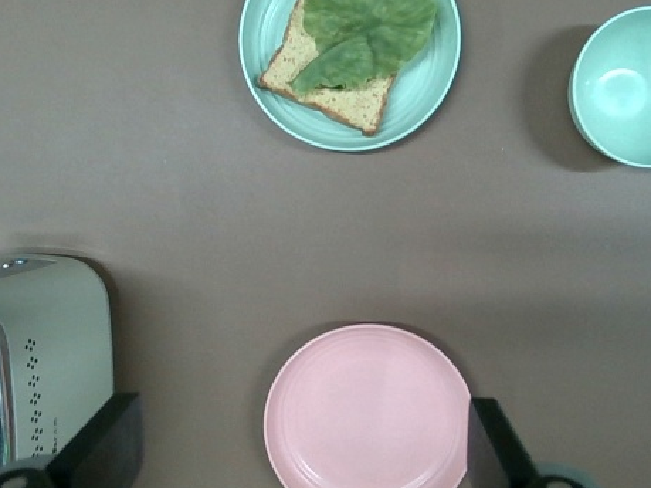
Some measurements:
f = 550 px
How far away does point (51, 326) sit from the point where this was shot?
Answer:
Point (51, 326) sits about 43.0 cm away.
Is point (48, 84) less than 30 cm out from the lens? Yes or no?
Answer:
No.
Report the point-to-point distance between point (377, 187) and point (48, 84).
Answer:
Estimated: 33.2 cm.
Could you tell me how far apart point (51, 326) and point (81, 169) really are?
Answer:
Just about 17.3 cm.
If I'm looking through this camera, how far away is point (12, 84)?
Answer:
52.9 cm, roughly.
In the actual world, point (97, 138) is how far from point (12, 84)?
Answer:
Around 9.8 cm, point to point.
